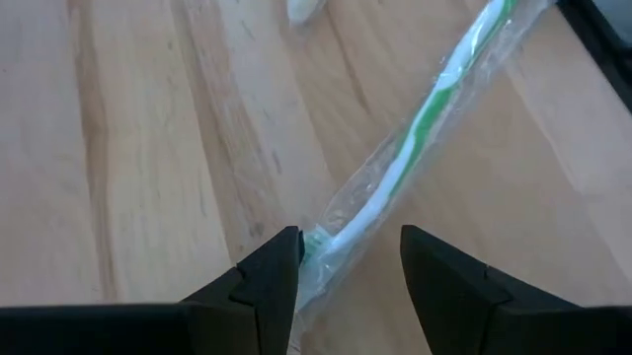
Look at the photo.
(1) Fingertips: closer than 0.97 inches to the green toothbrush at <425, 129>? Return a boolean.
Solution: false
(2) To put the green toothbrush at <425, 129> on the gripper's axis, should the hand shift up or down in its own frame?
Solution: up
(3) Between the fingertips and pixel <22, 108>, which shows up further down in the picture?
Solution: the fingertips
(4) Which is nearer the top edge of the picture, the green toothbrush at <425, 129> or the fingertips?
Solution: the green toothbrush at <425, 129>
